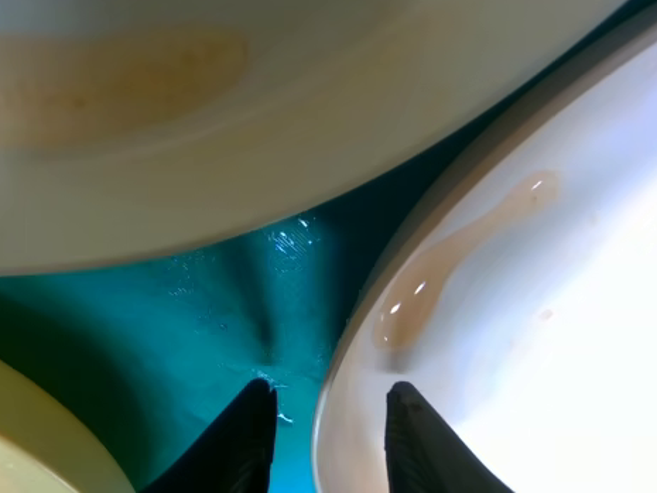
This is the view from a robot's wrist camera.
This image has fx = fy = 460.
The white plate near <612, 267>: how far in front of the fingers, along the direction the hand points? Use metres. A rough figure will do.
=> Roughly 0.01 m.
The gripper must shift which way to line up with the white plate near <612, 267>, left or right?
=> My answer: right.
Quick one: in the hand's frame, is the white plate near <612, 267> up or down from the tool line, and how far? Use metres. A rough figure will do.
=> The gripper should go 0.03 m up.
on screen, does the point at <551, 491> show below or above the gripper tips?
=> In the picture, the point at <551, 491> is below the gripper tips.
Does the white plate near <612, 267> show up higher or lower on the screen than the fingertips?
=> In the image, the white plate near <612, 267> appears higher than the fingertips.
